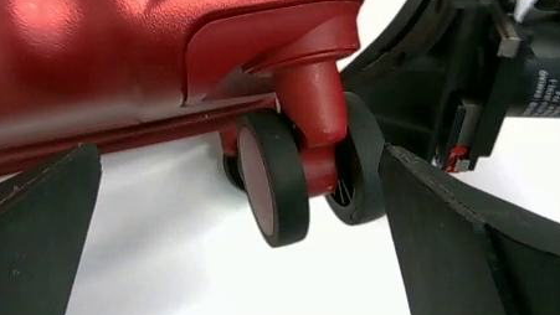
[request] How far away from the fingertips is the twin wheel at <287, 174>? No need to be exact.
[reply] 4 cm
